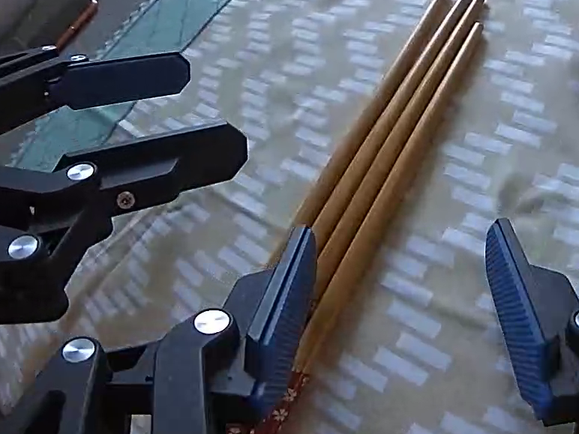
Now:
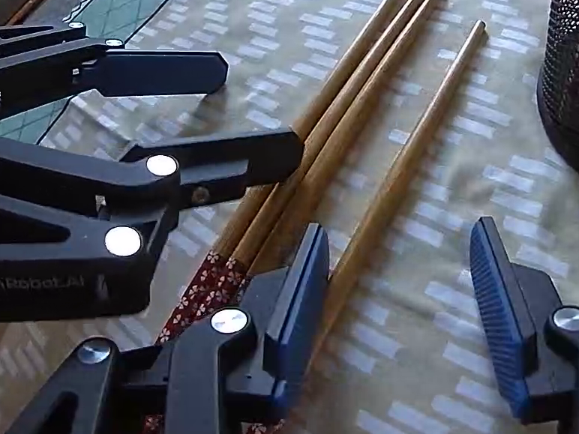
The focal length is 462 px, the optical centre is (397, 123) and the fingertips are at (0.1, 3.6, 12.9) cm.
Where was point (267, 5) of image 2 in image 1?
[309, 22]
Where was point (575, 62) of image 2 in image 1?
out of view
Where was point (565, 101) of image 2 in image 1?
out of view
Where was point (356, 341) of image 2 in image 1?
[405, 353]
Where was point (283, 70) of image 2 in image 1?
[329, 86]
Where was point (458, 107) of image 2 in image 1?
[504, 116]
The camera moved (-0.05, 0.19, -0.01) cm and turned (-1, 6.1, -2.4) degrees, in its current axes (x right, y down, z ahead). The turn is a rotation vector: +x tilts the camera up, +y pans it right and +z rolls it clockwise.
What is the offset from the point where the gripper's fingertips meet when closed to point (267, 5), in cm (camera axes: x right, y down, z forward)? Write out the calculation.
In image 1: (309, 22)
Lens distortion: small
Corrected for the turn = (309, 22) rotated by (1, -6.1, 2.4) degrees = (261, 6)
Disparity in x = 261 - 267 = -6 px, too small to triangulate
Depth by eye ≈ 21.3 cm
Right of the camera ≈ -6.3 cm
Down from the camera ≈ -5.7 cm
From the fingertips = (right, down, depth) - fingertips = (-6.3, -5.7, 21.3) - (0.1, 3.6, 12.9) = (-6.4, -9.3, 8.4) cm
Between the fingers? no
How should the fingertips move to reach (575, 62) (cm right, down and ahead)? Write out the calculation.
In image 1: out of view, so can't triangulate
Depth by eye ≈ 11.8 cm
Right of the camera ≈ 4.8 cm
Down from the camera ≈ -1.6 cm
From the fingertips = (right, down, depth) - fingertips = (4.8, -1.6, 11.8) - (0.1, 3.6, 12.9) = (4.7, -5.2, -1.1) cm
Between the fingers? no
